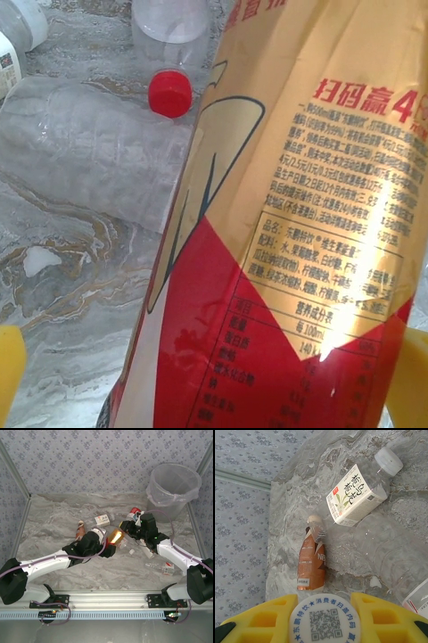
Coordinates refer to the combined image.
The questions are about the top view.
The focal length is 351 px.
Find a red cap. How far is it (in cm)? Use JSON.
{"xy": [170, 93], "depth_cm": 24.4}
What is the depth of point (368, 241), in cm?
6.8
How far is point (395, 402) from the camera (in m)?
0.084
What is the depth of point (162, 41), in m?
0.317
